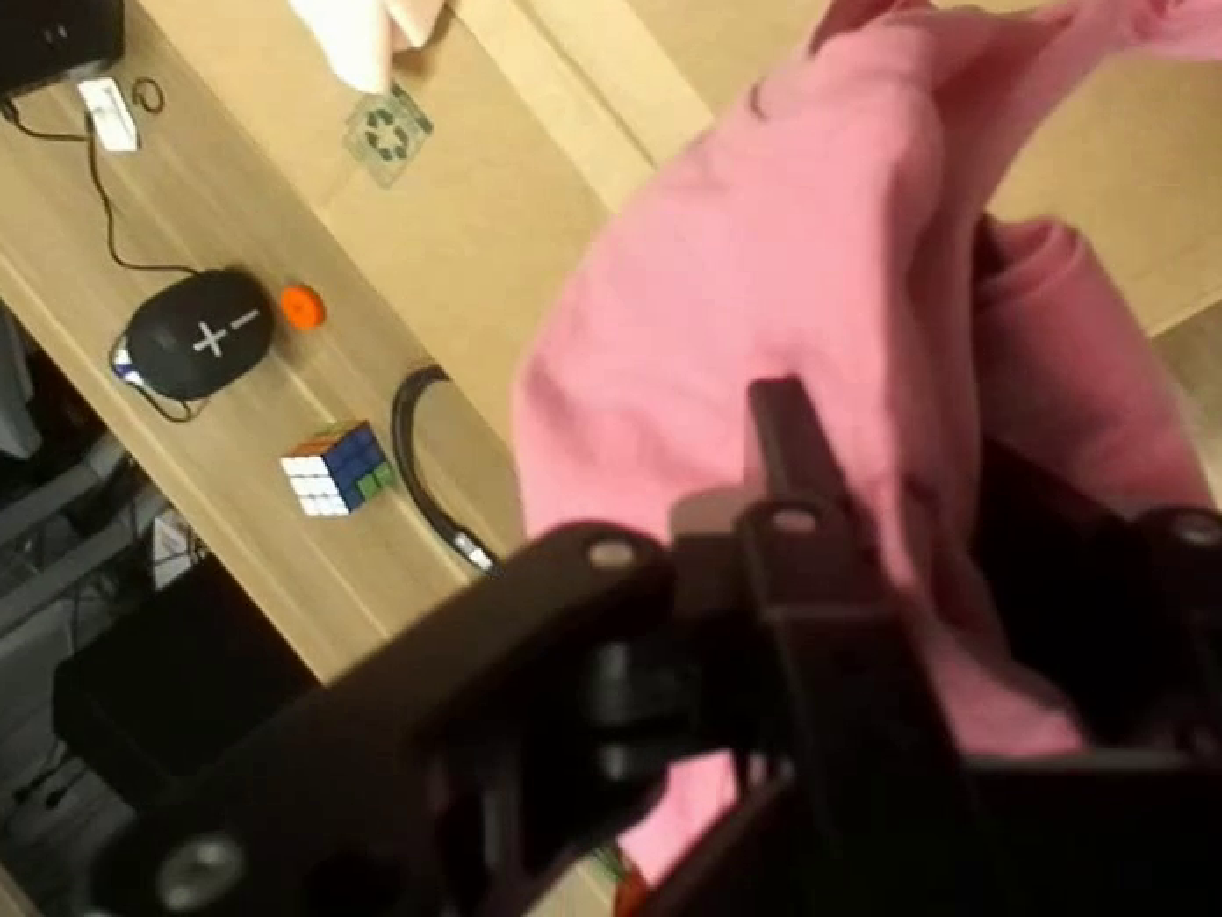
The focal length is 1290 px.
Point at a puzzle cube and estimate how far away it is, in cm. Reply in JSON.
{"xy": [337, 469], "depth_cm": 108.3}
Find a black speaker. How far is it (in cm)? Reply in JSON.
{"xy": [199, 332], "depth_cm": 105.1}
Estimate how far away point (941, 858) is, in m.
0.075
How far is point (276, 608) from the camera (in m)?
1.356
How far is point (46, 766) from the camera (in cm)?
308.6
